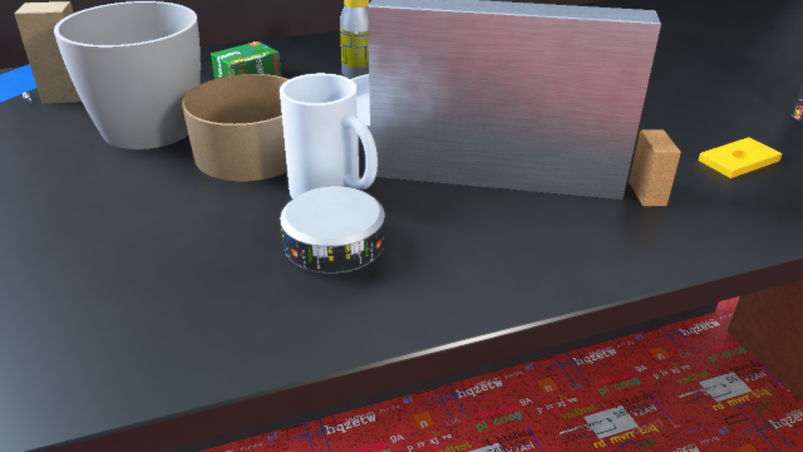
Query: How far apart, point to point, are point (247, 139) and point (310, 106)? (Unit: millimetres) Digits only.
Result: 98
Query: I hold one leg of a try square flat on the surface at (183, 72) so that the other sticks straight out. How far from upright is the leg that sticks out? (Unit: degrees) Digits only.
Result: 83
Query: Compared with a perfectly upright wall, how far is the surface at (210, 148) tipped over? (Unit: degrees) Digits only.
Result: 3
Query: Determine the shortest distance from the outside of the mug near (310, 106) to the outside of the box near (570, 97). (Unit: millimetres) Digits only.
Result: 15
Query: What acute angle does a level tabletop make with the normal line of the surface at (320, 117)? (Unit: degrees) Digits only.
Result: 0
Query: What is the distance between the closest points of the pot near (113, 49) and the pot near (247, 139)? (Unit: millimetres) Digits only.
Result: 10
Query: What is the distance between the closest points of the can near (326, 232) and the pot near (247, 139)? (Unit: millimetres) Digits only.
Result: 87
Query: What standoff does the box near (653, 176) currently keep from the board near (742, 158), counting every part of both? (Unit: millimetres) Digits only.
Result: 75
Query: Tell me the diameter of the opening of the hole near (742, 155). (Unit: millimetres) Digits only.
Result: 20
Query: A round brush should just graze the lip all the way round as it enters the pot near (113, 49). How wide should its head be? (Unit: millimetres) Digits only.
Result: 128
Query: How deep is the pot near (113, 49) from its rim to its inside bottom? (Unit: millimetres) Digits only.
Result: 115
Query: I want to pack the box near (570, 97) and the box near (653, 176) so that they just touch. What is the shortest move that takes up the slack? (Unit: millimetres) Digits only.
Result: 9
